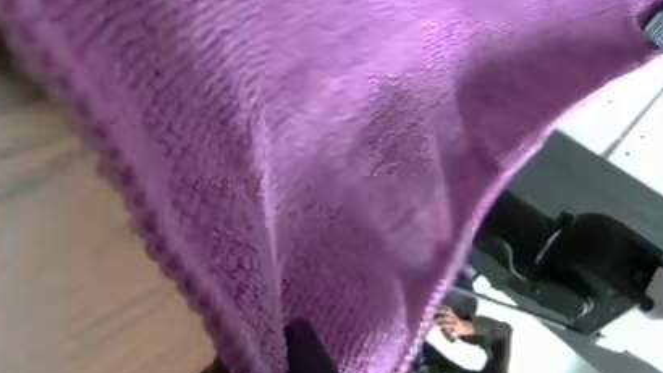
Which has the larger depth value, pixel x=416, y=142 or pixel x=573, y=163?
Pixel x=573, y=163.
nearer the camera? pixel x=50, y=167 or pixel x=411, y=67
Pixel x=50, y=167.
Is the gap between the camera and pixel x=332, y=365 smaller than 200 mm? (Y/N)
Y.
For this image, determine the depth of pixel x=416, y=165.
Approx. 161 mm.
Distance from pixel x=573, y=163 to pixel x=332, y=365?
Approx. 4028 mm.
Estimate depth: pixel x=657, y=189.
Approx. 3630 mm.
